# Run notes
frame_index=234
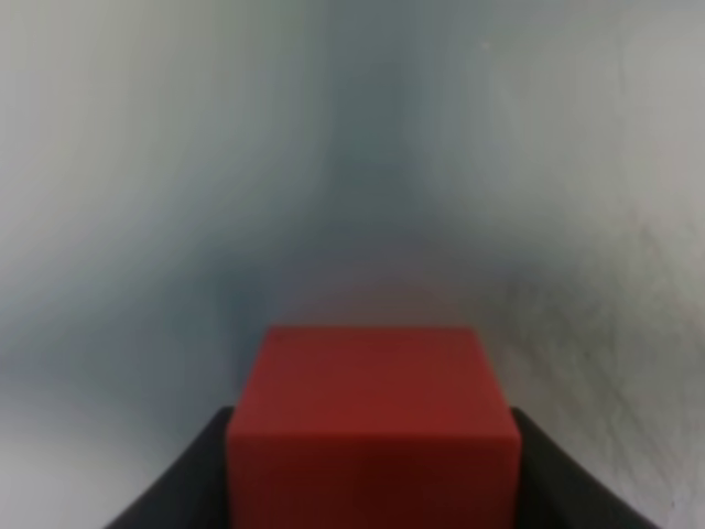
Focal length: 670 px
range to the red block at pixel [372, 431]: 0.096 meters
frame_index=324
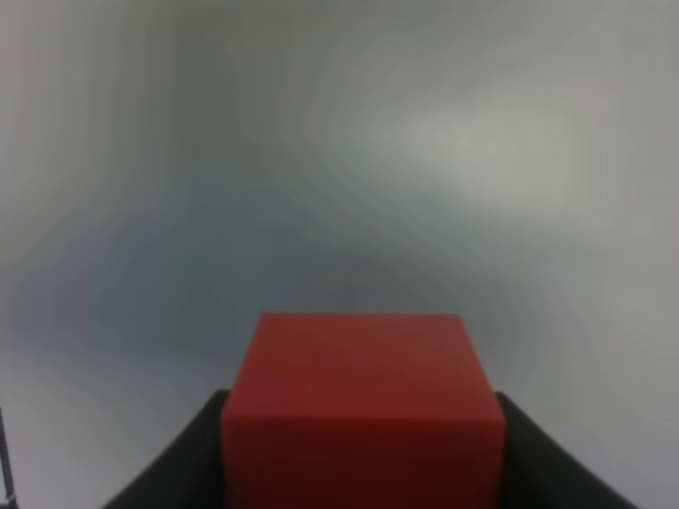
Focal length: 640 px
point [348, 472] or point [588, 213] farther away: point [588, 213]
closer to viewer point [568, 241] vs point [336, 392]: point [336, 392]
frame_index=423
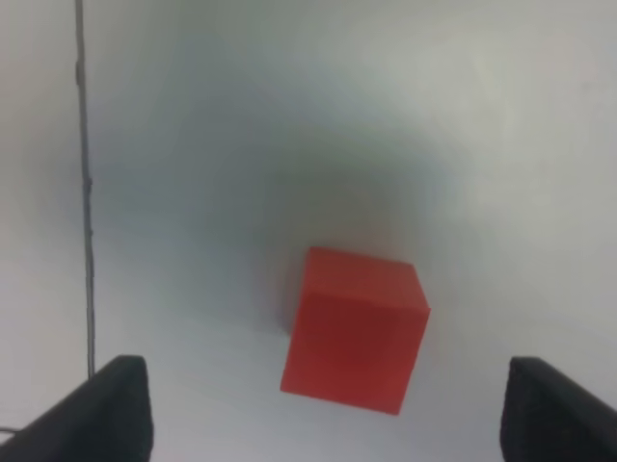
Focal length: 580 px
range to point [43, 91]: 0.201 meters
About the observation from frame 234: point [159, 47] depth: 0.121 meters
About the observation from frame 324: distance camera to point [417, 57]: 0.166 meters
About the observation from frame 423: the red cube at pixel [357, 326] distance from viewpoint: 0.184 meters
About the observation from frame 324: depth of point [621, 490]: 0.202 meters
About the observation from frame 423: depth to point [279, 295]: 0.225 meters
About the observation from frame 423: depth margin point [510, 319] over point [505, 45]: 0.036 meters
